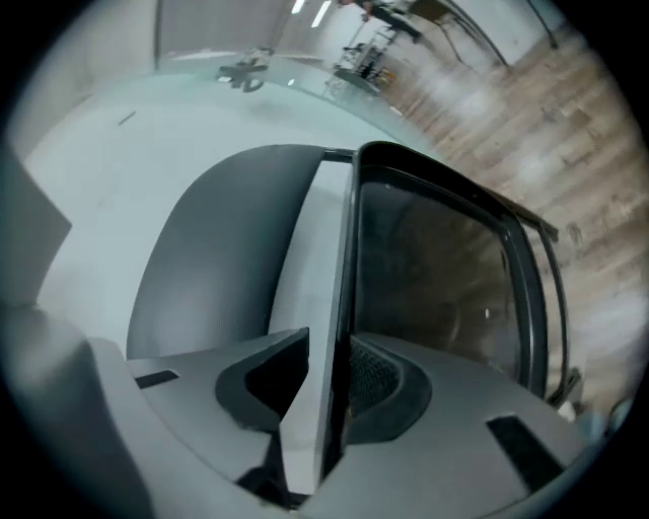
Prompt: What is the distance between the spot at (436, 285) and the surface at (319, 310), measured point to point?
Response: Around 162 millimetres, point to point.

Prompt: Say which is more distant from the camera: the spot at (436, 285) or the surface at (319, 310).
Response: I'd go with the surface at (319, 310).

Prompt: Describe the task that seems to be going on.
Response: The gripper seems to be holding or about to grasp a dark object with a black-framed panel over a white table.

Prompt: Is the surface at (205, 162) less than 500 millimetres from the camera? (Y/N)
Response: Y

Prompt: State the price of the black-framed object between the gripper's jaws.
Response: I can't tell its price from the photo.

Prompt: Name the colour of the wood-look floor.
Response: Light brown

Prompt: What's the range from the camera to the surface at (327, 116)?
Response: It's roughly 423 millimetres from the lens.

